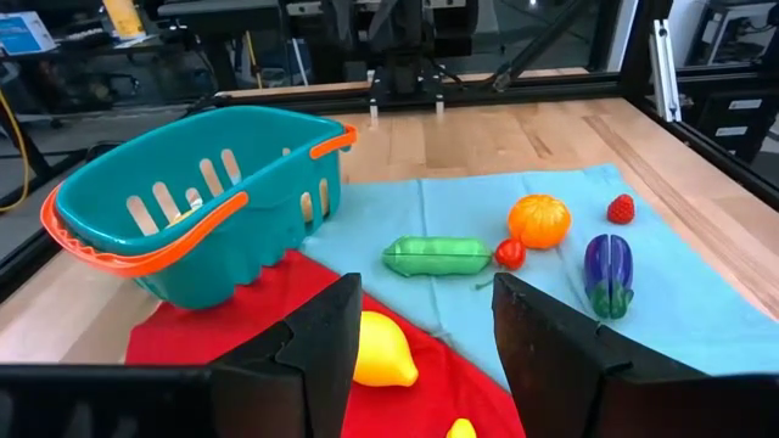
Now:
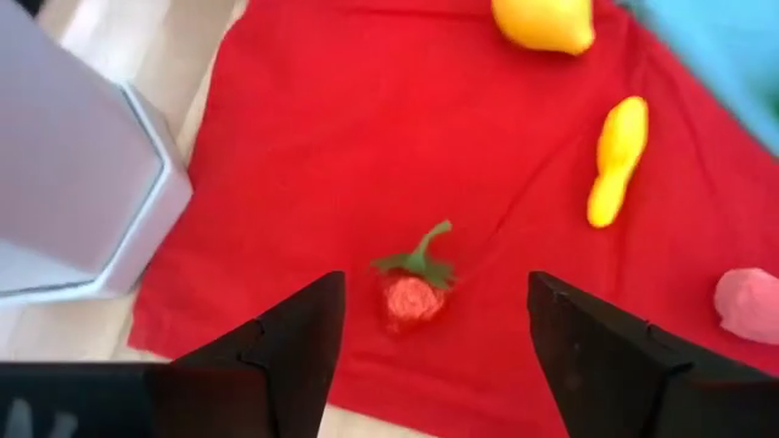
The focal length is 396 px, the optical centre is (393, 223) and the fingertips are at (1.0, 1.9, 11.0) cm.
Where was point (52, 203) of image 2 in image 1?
out of view
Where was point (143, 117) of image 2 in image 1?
out of view
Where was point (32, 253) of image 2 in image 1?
out of view
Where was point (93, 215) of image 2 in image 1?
out of view
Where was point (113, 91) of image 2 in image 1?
out of view
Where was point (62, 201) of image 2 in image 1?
out of view
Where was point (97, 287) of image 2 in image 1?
out of view
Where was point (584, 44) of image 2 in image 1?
[412, 377]
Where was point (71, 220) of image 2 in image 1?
out of view
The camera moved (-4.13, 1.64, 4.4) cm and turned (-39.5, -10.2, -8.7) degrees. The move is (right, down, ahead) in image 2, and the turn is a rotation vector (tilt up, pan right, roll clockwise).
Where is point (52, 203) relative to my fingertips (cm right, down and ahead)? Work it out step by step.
In image 1: out of view, so can't triangulate
Estimated depth ≈ 14.7 cm
Right of the camera = (x − centre x) × depth ÷ focal length = (52 − 393) × 14.7 ÷ 396 = -12.7 cm
Down from the camera = (y − centre y) × depth ÷ focal length = (203 − 223) × 14.7 ÷ 396 = -0.7 cm
Offset = (right, down, depth) − fingertips = (-12.7, -0.7, 14.7) − (1.0, 1.9, 11.0) = (-13.7, -2.6, 3.7) cm
Is that point where the fingertips would close? no
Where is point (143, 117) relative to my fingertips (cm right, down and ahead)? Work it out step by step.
In image 1: out of view, so can't triangulate
Estimated depth ≈ 19.9 cm
Right of the camera ≈ -12.7 cm
Down from the camera ≈ -5.4 cm
Offset = (right, down, depth) − fingertips = (-12.7, -5.4, 19.9) − (1.0, 1.9, 11.0) = (-13.7, -7.3, 8.9) cm
Is that point where the fingertips would close? no
